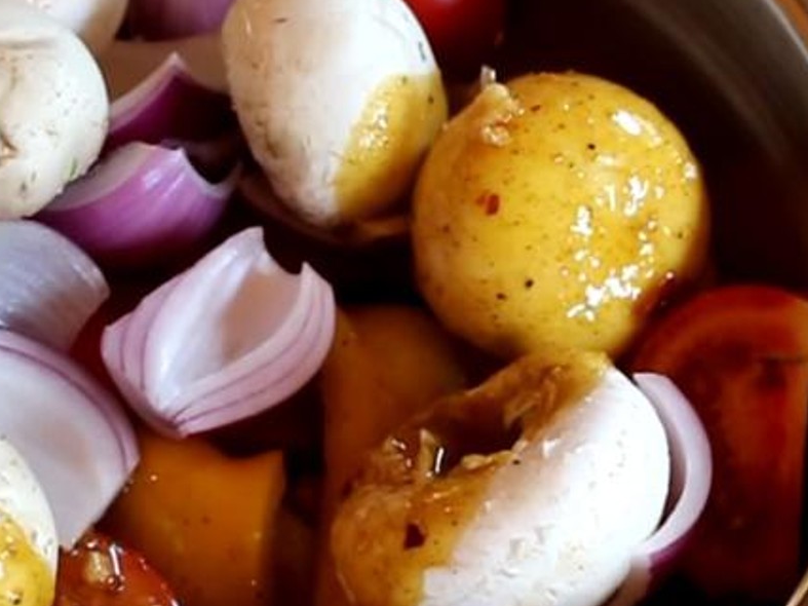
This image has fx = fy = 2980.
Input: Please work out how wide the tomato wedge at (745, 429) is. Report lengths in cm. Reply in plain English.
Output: roughly 2.4 centimeters
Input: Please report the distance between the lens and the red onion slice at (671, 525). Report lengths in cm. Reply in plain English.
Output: About 38.5 centimeters.
